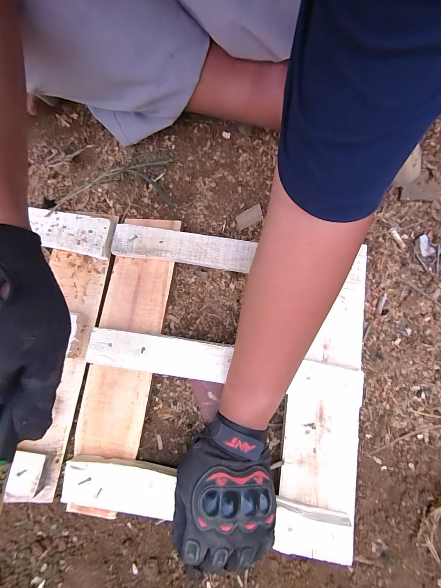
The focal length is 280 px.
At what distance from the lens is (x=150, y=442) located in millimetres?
371

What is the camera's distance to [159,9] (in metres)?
0.286

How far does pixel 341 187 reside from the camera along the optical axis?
212mm

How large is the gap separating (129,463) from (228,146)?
0.454m

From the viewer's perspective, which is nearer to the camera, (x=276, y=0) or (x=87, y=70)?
(x=276, y=0)

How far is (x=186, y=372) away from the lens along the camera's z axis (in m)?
0.354

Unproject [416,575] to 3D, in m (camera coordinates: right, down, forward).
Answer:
(0.231, 0.332, 0.326)

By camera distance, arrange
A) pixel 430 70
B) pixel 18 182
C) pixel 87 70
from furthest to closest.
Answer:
1. pixel 87 70
2. pixel 18 182
3. pixel 430 70

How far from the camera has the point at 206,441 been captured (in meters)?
0.312

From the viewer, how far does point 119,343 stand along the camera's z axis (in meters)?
0.364

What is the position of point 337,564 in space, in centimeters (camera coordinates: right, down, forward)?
(13.9, 32.2, 32.9)

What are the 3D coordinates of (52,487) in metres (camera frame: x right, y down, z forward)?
(-0.213, 0.245, 0.350)

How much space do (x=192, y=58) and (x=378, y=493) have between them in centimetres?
57.4

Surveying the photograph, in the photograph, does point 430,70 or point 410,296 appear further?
point 410,296

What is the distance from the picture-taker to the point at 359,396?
33.8cm

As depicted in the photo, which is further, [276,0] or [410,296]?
[410,296]

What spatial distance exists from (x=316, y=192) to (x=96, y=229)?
12.40 inches

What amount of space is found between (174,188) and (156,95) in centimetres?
12.2

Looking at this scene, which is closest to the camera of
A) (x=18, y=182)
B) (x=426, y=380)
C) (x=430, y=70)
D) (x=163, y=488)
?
(x=430, y=70)

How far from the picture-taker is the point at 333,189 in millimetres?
214

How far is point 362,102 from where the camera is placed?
17.4cm

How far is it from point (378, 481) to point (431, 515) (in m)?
0.064

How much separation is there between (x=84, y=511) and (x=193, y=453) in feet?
0.584
